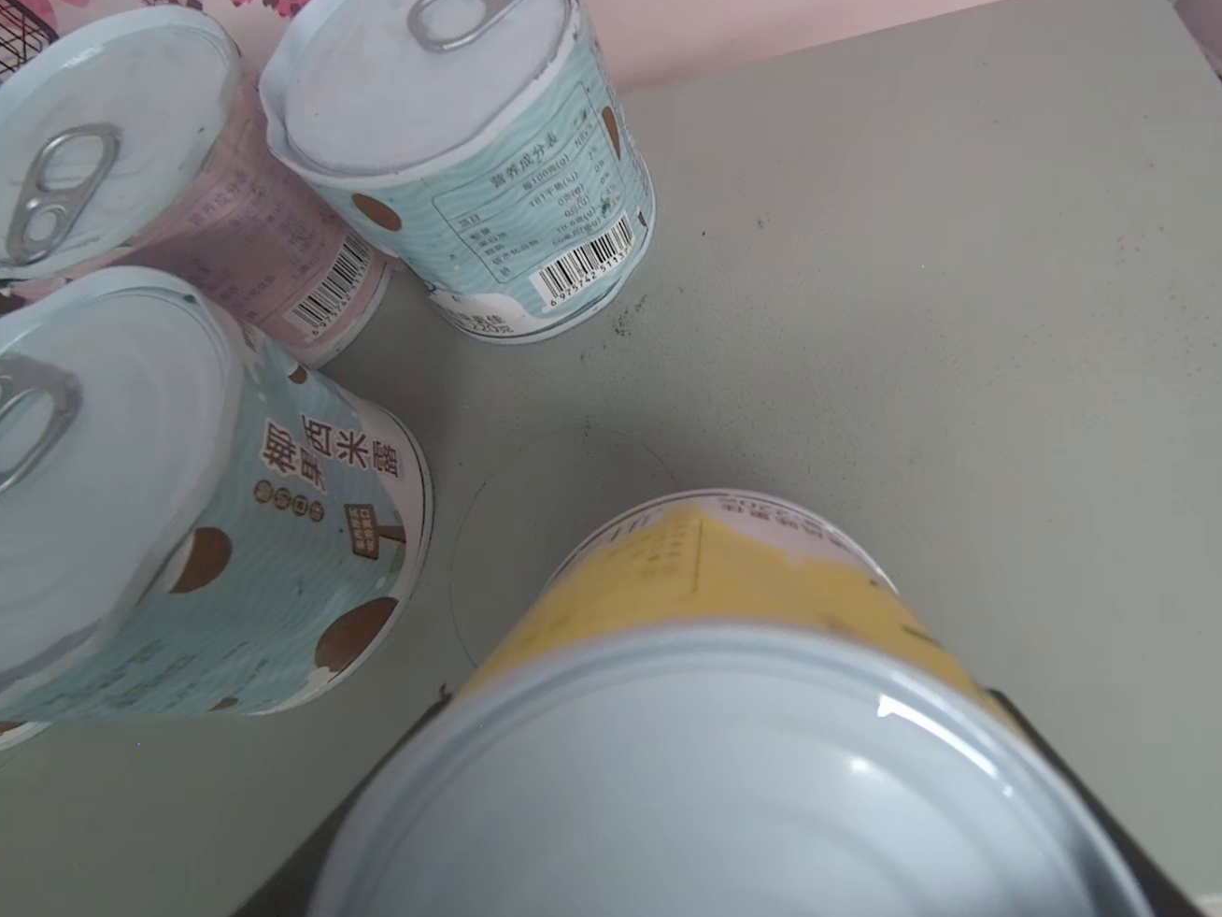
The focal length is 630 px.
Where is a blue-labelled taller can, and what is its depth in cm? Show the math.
Pixel: (441, 105)
Edge pixels: (373, 241), (587, 18)
Apparent size = sqrt((587 - 373)^2 + (241 - 18)^2) = 309 px
Real size: about 6.3 cm
Depth = focal length * real size / apparent size = 630 * 6.3 / 309 = 12.8 cm
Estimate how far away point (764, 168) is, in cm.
18.3
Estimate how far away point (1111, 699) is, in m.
0.117
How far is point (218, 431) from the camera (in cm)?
10.5
